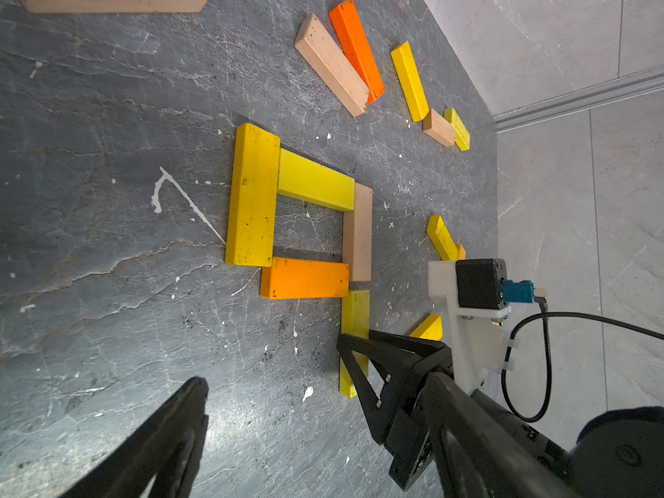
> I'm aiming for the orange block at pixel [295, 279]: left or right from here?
Easy: left.
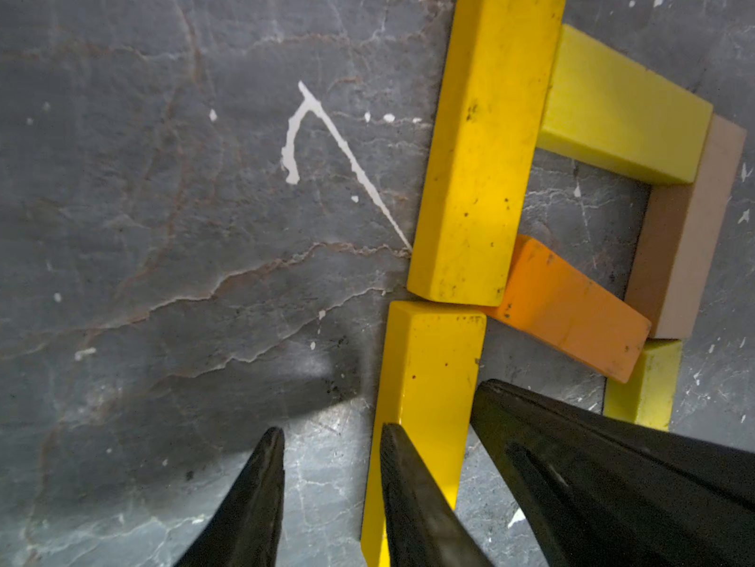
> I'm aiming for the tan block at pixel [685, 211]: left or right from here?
Easy: right.
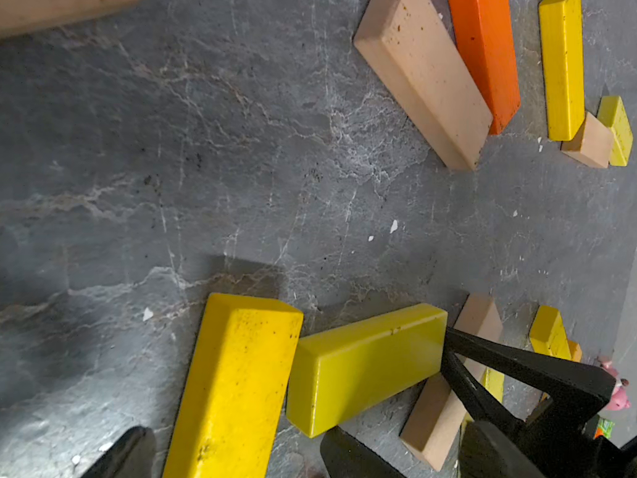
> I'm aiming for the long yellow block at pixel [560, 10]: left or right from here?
Easy: right.
